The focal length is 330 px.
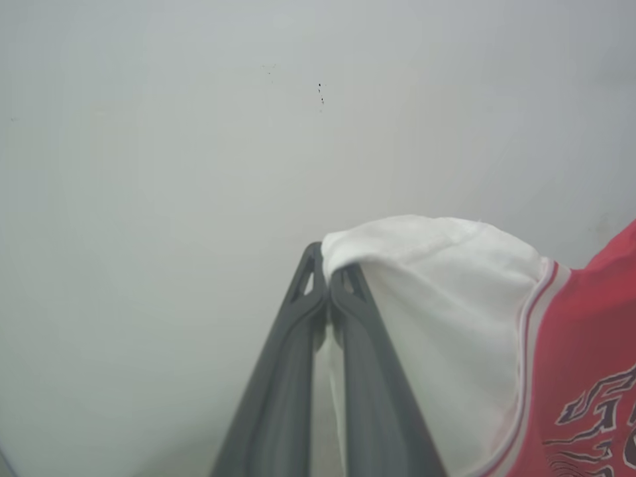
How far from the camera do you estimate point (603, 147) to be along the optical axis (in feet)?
1.89

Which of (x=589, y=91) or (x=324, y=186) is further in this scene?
(x=589, y=91)

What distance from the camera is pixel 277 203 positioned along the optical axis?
49.2 centimetres

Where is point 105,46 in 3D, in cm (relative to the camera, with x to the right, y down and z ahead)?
(-28.1, -25.4, 43.2)

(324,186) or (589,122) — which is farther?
(589,122)

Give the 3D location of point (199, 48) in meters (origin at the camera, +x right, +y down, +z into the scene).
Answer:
(-0.162, -0.260, 0.444)

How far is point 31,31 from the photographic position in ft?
1.37

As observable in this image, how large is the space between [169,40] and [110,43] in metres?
0.07

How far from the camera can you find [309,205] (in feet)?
1.63

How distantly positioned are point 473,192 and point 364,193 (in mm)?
203

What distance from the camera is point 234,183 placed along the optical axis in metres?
0.48

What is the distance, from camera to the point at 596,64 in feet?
1.75

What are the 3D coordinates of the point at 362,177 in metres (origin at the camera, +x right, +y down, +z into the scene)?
(0.071, -0.096, 0.501)

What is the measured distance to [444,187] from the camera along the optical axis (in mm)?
535

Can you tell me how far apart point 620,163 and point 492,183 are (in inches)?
11.97

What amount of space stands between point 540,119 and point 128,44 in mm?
674

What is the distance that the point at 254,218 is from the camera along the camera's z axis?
0.49 metres

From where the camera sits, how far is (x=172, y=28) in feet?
1.43

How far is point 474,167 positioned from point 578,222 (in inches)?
10.01

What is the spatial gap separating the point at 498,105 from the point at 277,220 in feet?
1.40
